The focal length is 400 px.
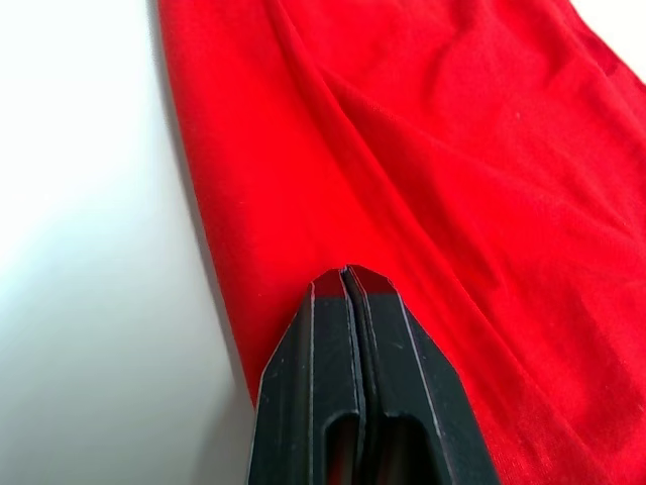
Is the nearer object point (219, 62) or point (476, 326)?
point (476, 326)

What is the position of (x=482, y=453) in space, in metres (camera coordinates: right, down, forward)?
(0.021, 0.028, 0.052)

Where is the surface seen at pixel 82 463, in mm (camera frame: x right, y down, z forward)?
(-48, 44, 78)

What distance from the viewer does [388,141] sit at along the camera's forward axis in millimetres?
127

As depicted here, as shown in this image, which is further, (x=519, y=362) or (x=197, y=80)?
(x=197, y=80)

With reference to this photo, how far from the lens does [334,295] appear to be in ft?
0.247

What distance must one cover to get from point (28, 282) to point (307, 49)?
11.8 centimetres

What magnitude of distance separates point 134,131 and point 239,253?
5.7 centimetres

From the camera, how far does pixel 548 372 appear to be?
9.9 centimetres

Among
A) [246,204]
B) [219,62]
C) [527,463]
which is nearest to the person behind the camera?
[527,463]

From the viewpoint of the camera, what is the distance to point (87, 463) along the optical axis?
0.078m

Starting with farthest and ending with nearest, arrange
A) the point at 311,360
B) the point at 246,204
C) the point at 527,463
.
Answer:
the point at 246,204, the point at 527,463, the point at 311,360

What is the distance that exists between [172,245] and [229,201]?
19 millimetres

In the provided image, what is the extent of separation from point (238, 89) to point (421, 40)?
0.088m

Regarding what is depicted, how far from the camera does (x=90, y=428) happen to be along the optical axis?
0.268 feet

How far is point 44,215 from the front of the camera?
104mm

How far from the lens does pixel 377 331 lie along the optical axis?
65mm

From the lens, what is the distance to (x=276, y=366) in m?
0.063

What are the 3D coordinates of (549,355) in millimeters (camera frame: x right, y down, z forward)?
(59, 30, 102)

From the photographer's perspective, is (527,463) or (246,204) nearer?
(527,463)

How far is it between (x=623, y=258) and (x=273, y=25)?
147 mm

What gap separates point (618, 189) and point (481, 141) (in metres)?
0.058

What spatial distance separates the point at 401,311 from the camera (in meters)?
0.070
